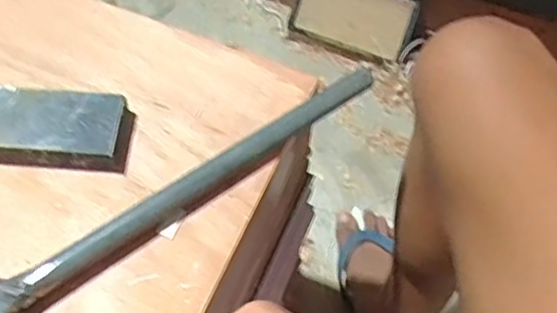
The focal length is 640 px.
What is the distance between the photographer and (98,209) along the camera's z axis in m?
0.440

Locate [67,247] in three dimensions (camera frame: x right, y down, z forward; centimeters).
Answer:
(-13.8, 6.0, 42.0)

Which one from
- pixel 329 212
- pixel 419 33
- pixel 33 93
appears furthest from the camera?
pixel 419 33

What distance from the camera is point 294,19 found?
1.119 m

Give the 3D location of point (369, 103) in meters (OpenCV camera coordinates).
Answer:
(0.153, -0.089, 1.068)

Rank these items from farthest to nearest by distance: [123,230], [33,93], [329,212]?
[329,212]
[33,93]
[123,230]

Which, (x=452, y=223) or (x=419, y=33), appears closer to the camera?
(x=452, y=223)

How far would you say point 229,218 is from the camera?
17.21 inches

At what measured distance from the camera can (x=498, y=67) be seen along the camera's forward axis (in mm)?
455

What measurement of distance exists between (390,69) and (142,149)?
69.7cm

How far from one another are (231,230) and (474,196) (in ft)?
0.557

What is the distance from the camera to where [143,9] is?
117.5 centimetres

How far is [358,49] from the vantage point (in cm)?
109.8

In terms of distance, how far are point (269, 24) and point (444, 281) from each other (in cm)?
66.7

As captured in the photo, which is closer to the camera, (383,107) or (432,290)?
(432,290)

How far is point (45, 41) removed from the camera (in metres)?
0.510

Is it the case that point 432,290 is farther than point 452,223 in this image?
Yes

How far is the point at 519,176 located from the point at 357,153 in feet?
1.915

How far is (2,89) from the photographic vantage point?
1.531 ft

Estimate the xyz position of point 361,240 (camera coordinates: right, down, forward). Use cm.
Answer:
(11.6, 11.8, 89.2)

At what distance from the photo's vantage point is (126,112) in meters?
0.478

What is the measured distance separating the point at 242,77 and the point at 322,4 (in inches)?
24.87

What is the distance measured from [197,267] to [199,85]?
0.481 ft
